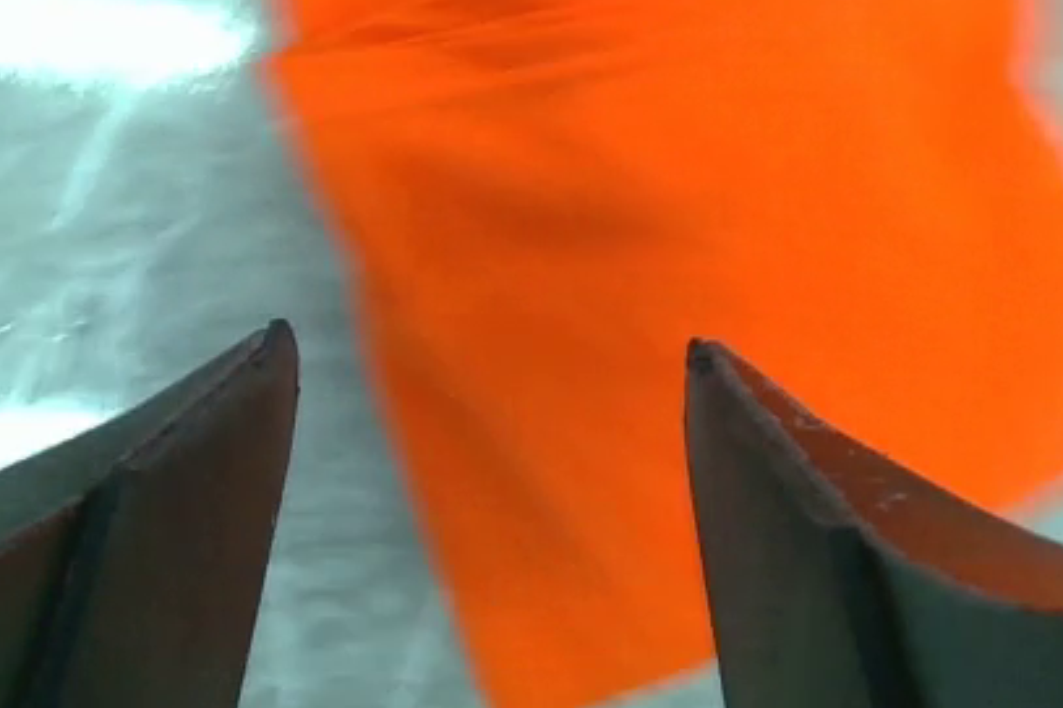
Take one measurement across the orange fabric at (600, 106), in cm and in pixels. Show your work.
Real size ~ 22.1 cm
Edge pixels: (312, 177), (1020, 3)
Size in pixels = sqrt((1020 - 312)**2 + (177 - 3)**2) = 729 px
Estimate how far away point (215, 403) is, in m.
0.113
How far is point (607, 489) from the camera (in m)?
0.300
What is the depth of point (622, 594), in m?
0.305
